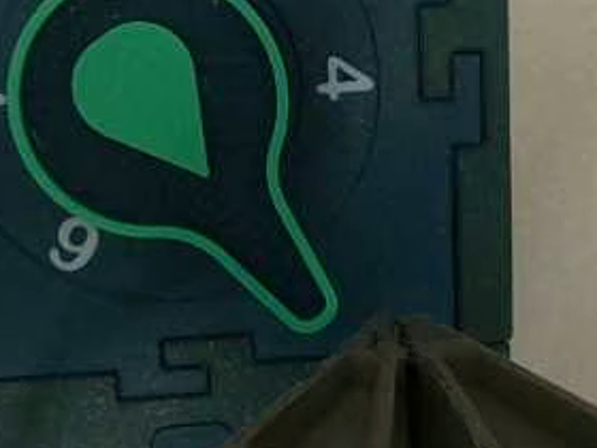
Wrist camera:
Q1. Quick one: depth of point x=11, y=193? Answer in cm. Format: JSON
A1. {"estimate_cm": 16.4}

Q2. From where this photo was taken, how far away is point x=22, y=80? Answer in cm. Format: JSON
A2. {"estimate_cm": 14.5}

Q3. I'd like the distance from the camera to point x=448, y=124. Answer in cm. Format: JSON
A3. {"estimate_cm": 16.2}

